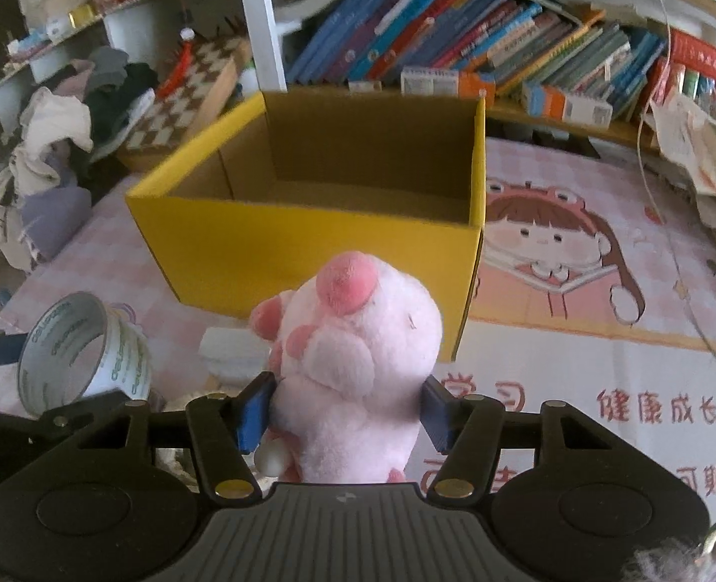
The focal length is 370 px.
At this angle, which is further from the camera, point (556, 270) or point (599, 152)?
point (599, 152)

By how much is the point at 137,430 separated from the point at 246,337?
16.2 centimetres

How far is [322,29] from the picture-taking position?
516mm

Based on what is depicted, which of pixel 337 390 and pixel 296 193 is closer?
pixel 337 390

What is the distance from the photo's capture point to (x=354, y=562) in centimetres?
4.1

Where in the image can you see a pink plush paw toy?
(356,353)

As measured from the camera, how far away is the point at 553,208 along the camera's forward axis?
0.374m

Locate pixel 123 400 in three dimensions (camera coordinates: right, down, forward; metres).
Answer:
(-0.116, 0.054, 0.153)

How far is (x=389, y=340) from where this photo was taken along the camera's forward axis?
0.116 metres

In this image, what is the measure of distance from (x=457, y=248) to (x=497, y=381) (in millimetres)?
115

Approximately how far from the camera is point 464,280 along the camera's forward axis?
19.5cm

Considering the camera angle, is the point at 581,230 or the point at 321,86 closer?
the point at 581,230

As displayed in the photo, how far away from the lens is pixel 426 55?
50.7 centimetres

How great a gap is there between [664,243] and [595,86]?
0.299m

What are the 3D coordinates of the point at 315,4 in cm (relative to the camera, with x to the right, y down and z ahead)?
(-6.1, -44.0, 44.7)

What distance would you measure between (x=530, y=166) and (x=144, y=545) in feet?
1.707

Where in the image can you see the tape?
(80,353)

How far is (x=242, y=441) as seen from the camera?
0.305 ft

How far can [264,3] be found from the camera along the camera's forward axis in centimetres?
42.0
